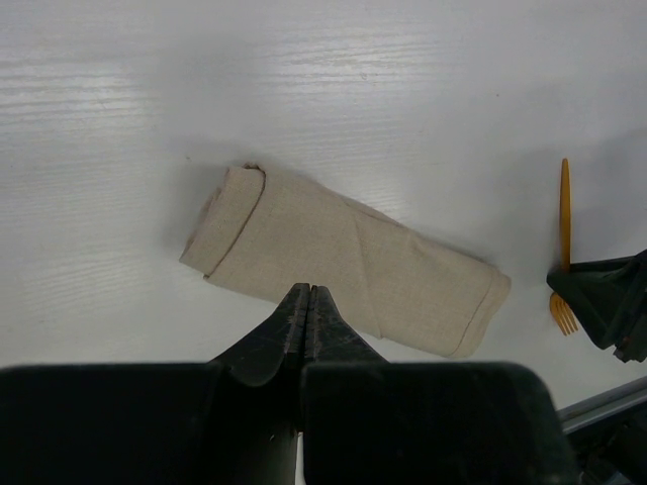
| nearer of point (448, 281) and point (0, 118) | point (0, 118) |
| foreground pick, point (314, 299) vs point (121, 311) | point (314, 299) |
| sensor-to-point (627, 204) distance (meters) | 0.376 |
| point (512, 300) camera distance (meters) | 0.367 |
